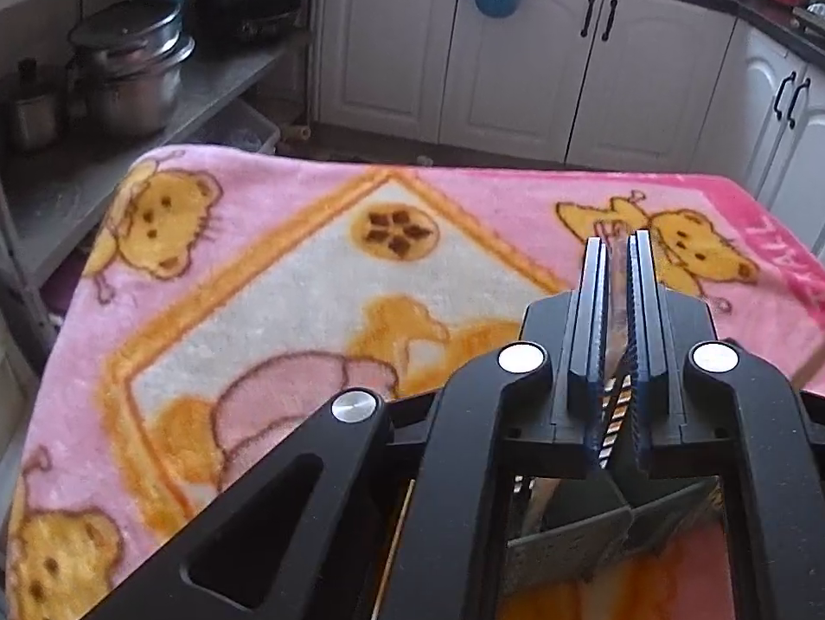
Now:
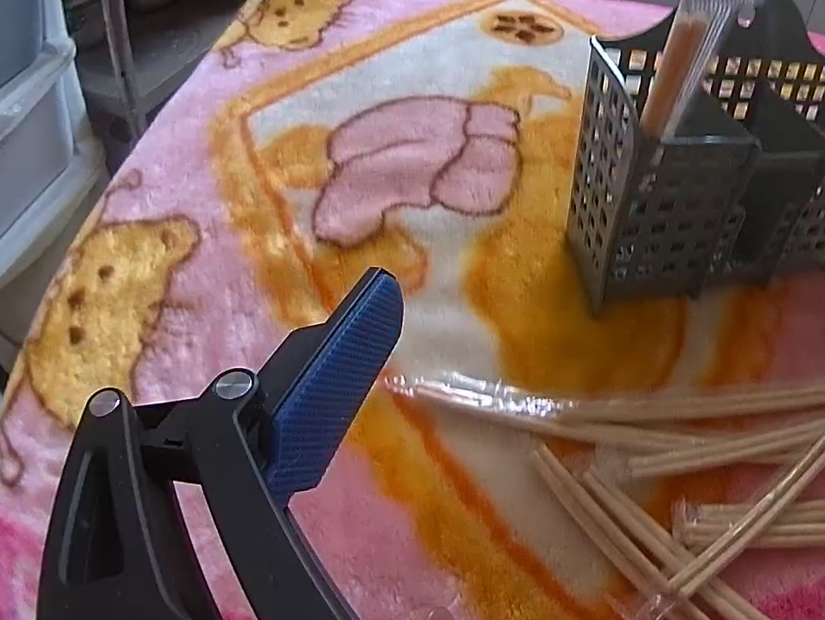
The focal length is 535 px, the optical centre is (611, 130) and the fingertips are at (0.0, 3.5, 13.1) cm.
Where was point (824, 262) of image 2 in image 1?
[718, 513]
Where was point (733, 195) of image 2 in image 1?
[620, 508]
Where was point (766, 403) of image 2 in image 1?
out of view
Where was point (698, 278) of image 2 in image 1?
[591, 566]
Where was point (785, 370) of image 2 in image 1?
out of view
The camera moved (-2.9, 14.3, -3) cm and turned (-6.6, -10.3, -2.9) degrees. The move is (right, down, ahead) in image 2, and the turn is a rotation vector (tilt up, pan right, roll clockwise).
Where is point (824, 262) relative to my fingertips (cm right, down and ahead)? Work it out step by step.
In image 1: (718, 513)
Lens distortion: too large to triangulate
Depth by eye ≈ 32.7 cm
Right of the camera ≈ 14.1 cm
Down from the camera ≈ 8.7 cm
From the fingertips = (right, down, depth) - fingertips = (14.1, 8.7, 32.7) - (0.0, 3.5, 13.1) = (14.1, 5.2, 19.6) cm
Would the fingertips close on that exact spot? no
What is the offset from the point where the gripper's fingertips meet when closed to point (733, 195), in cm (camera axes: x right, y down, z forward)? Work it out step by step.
In image 1: (620, 508)
Lens distortion: too large to triangulate
Depth by eye ≈ 25.1 cm
Right of the camera ≈ 5.9 cm
Down from the camera ≈ 3.1 cm
From the fingertips = (right, down, depth) - fingertips = (5.9, 3.1, 25.1) - (0.0, 3.5, 13.1) = (5.9, -0.4, 12.0) cm
Would the fingertips close on that exact spot? no
